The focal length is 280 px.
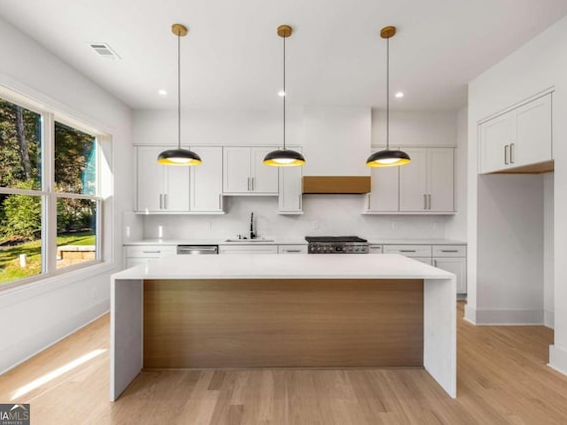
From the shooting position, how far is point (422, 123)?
4336 millimetres

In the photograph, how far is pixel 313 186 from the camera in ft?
13.6

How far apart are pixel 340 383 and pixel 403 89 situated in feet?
11.0

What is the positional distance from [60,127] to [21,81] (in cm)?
70

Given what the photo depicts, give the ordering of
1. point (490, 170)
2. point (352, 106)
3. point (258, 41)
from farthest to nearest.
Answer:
point (352, 106) → point (490, 170) → point (258, 41)

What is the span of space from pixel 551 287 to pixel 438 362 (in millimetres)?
2199

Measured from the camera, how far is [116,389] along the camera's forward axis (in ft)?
6.22

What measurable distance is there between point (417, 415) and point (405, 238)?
3.18 metres

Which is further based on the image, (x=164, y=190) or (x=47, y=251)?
(x=164, y=190)

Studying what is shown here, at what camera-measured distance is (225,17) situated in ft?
7.38

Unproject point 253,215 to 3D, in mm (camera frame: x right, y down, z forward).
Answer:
(-483, 48, 4612)

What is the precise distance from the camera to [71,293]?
2979 millimetres

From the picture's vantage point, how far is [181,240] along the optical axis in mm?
4329

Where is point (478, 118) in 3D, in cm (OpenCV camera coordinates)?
(222, -106, 321)

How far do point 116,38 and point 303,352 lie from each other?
124 inches

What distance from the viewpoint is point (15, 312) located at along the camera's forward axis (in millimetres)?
2339

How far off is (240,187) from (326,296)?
2.49 meters

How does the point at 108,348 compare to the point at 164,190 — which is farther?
the point at 164,190

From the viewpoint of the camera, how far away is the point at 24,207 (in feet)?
8.51

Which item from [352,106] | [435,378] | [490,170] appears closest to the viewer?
[435,378]

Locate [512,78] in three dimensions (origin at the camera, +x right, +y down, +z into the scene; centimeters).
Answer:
(224, -132, 277)

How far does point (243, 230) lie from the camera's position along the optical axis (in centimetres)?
461

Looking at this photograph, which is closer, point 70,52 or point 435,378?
point 435,378
